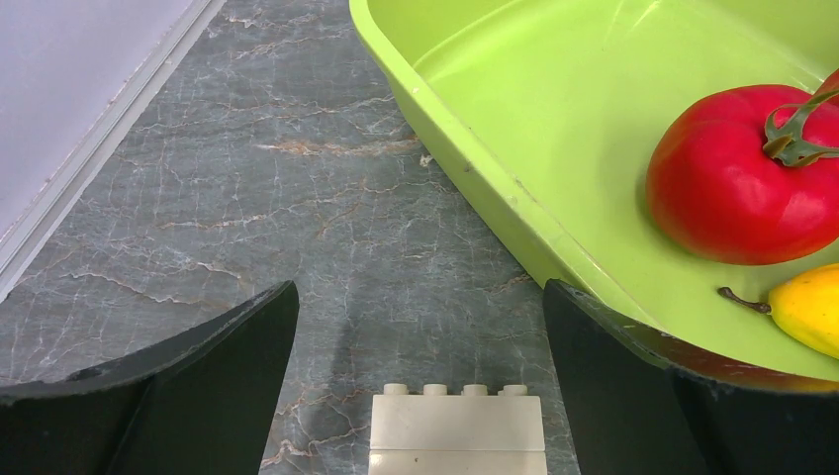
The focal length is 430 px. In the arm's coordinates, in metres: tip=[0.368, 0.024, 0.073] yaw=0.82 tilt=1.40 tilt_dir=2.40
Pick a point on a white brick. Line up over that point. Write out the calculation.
White brick: at (458, 429)
Where the gripper would land: (424, 341)
Gap right in the image ≈ 0.013 m
Gap up in the image ≈ -0.041 m
Image right, in the arm's axes = (cos(yaw), sin(yaw)) = (cos(0.82), sin(0.82)) = (0.682, 0.731)
Image up, in the arm's axes = (-sin(yaw), cos(yaw)) = (-0.731, 0.682)
Move = gap right * image right + gap up * image up = 0.013 * (0.682, 0.731) + (-0.041) * (-0.731, 0.682) = (0.039, -0.018) m
New position = tip + move = (0.368, 0.024) + (0.039, -0.018) = (0.407, 0.006) m
Distance to move = sqrt(0.039^2 + (-0.018)^2) = 0.043 m
Already lined up (within 0.02 m)? 0.043 >= 0.02, so no
